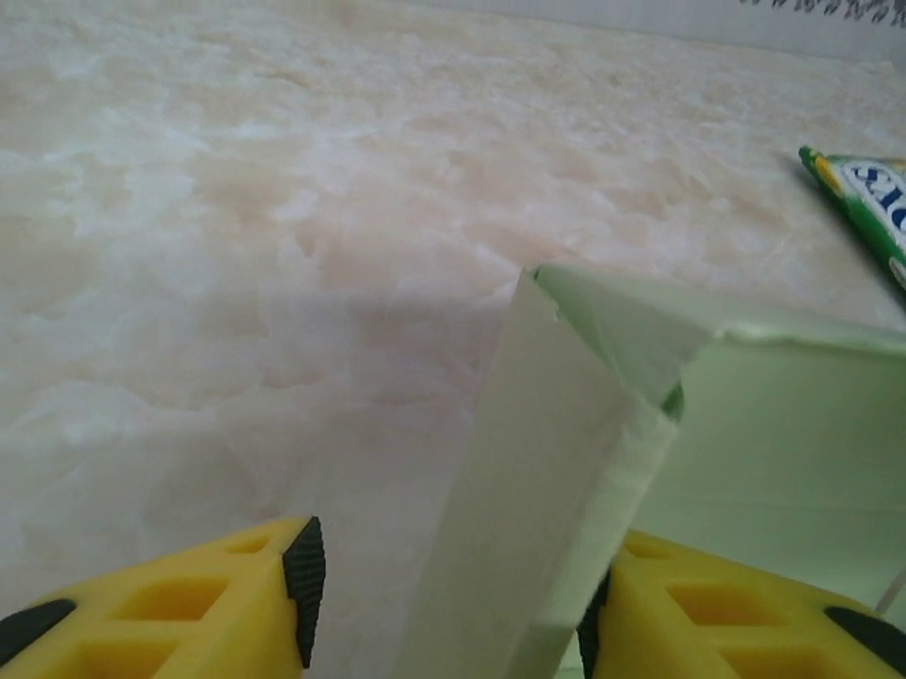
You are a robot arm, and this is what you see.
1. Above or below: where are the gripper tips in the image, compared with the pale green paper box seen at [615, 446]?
below
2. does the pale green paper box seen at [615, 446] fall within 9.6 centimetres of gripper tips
yes
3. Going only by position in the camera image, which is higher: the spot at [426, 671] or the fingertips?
the fingertips
